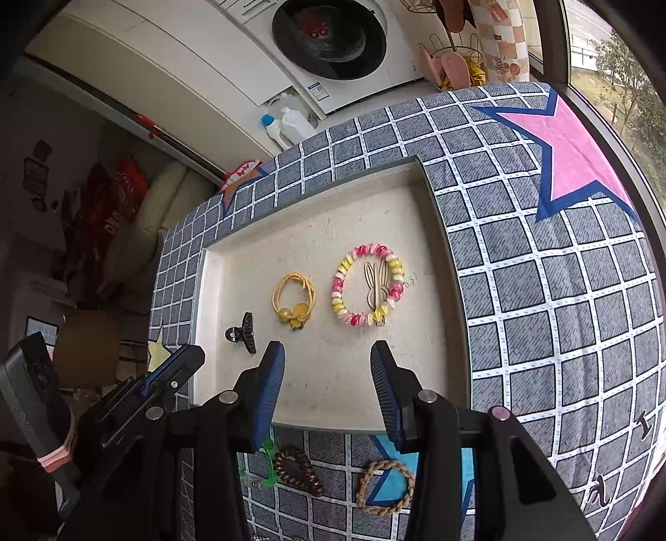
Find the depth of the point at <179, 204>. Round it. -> It's roughly 107 centimeters from the lens.
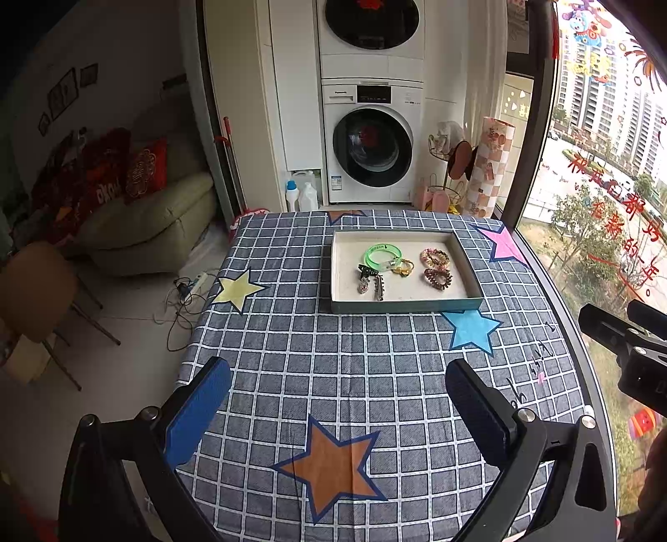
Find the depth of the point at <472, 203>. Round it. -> It's roughly 118 centimeters from the lens.
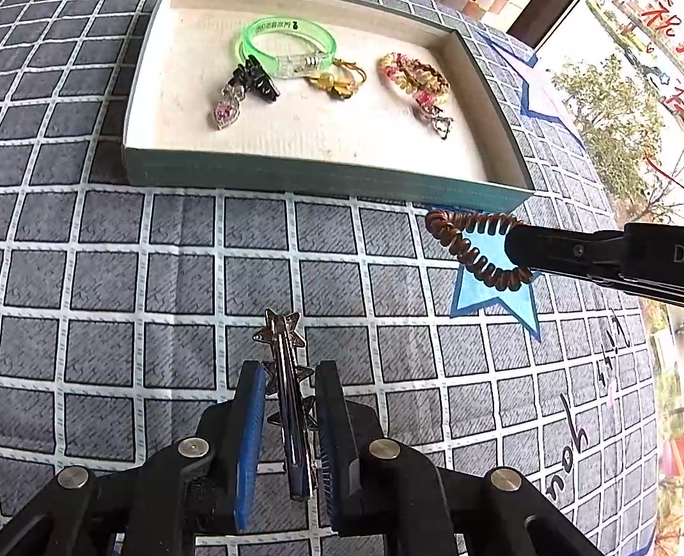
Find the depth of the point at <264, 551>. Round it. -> It's roughly 16 centimeters from the lens.
